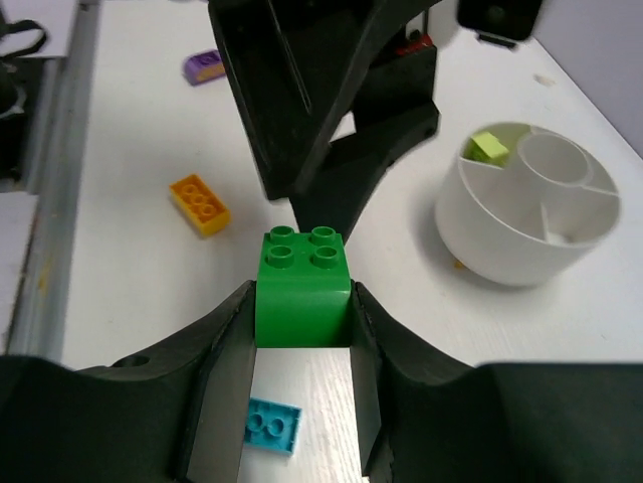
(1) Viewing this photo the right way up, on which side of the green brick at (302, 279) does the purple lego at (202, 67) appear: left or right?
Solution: left
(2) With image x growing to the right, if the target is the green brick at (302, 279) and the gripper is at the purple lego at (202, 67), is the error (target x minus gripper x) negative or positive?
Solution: positive
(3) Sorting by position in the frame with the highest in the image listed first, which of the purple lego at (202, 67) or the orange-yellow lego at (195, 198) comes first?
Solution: the purple lego
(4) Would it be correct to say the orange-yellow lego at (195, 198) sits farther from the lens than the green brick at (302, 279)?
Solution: yes
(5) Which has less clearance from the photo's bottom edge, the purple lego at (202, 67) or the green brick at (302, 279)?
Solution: the green brick
